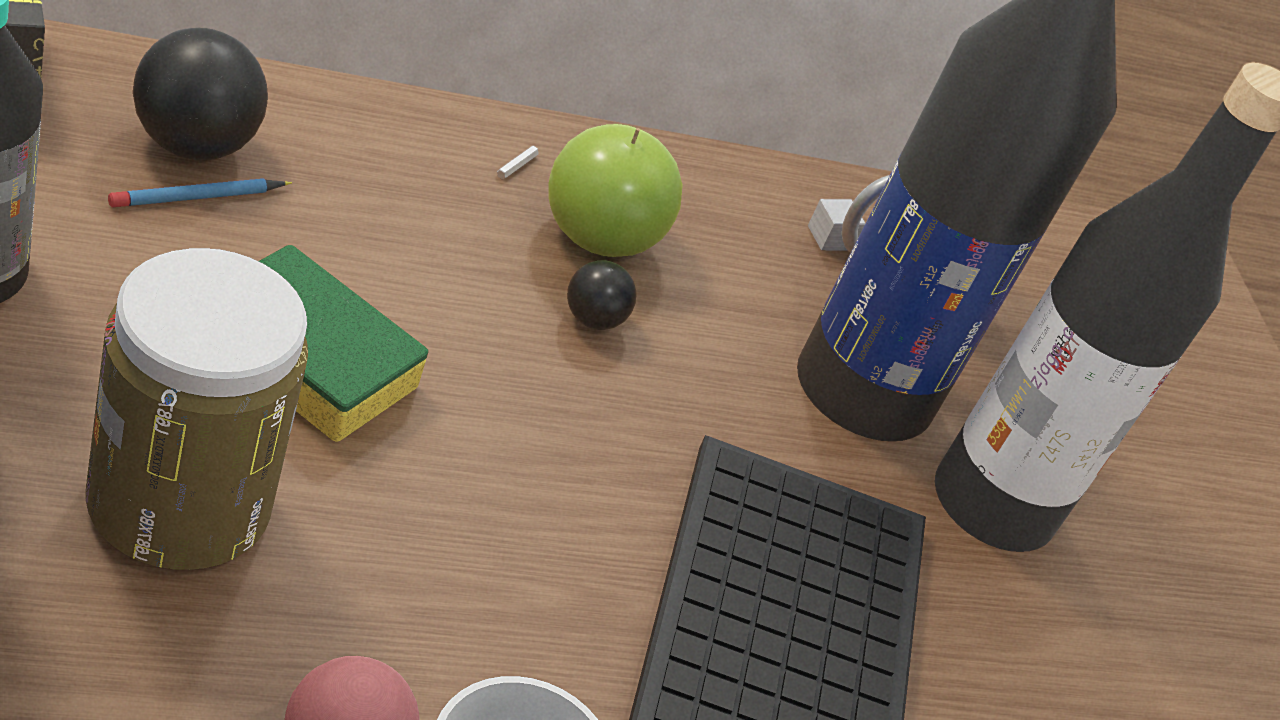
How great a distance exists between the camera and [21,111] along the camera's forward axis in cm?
81.1

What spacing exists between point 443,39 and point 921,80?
438 millimetres

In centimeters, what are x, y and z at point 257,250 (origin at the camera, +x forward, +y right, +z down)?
(96.9, -21.3, -6.1)

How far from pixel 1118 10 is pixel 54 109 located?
8.383 ft

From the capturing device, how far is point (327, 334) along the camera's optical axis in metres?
0.897

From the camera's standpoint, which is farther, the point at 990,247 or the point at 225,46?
the point at 225,46

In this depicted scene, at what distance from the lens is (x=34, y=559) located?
0.784 m

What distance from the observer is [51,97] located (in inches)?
39.72

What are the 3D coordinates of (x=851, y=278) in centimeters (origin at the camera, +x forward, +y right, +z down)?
(97.2, 11.8, -4.5)

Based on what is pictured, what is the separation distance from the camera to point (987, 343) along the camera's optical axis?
1.106m

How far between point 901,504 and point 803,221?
0.789ft

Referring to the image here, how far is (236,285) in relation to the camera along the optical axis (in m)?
0.756

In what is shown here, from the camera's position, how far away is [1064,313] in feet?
2.904

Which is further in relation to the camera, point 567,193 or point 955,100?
point 567,193

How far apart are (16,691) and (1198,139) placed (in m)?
0.592

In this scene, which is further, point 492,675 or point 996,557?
point 996,557

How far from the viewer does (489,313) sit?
0.989 metres

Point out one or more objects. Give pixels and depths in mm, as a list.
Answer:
- jar (194, 407): 725 mm
